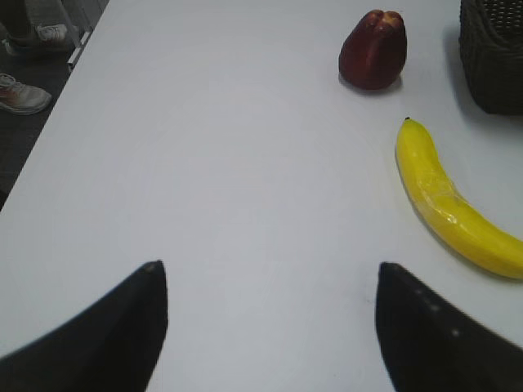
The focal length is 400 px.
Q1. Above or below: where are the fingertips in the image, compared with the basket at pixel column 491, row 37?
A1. Below

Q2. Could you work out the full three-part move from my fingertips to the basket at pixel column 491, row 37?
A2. Right by 0.227 m / up by 0.069 m / forward by 0.339 m

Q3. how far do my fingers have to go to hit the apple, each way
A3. Right by 0.121 m / up by 0.048 m / forward by 0.385 m

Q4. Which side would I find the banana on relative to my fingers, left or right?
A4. Right

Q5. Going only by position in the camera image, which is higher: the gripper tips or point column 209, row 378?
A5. The gripper tips

